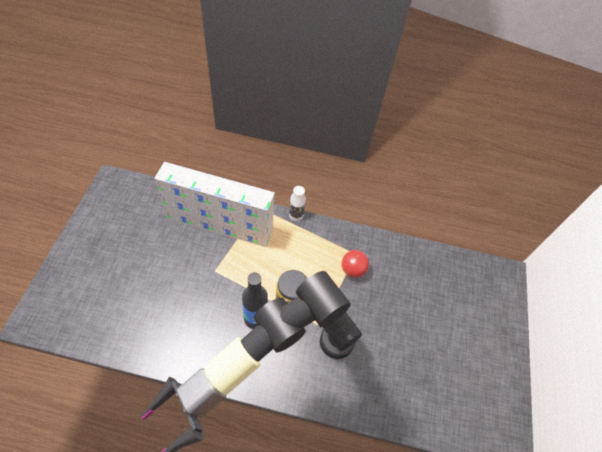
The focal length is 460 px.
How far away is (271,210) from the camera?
1.19m

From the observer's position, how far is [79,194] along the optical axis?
241.4 centimetres

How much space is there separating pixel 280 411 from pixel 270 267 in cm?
37.2

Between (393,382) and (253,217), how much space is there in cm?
53.0

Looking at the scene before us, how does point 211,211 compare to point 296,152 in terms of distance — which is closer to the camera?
point 211,211

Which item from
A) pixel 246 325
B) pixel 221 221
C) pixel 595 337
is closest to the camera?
pixel 595 337

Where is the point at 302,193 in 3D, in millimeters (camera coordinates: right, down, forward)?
(3, -88, 1251)

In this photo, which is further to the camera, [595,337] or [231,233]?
[231,233]

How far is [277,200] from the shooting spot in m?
2.49

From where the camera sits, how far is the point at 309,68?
87.22 inches

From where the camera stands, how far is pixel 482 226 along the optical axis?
2490mm

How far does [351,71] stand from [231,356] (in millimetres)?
1709

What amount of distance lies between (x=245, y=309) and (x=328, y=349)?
0.22 meters

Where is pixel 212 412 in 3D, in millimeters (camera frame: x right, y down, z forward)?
(-362, 762, 1896)

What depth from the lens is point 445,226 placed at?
8.112ft

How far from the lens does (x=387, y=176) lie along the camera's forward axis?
2.63 meters

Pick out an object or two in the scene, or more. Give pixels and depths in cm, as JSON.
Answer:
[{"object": "box", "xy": [216, 204], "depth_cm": 117.9}, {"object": "bottle", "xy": [253, 298], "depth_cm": 102.8}]

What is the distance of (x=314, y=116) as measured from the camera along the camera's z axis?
96.82 inches
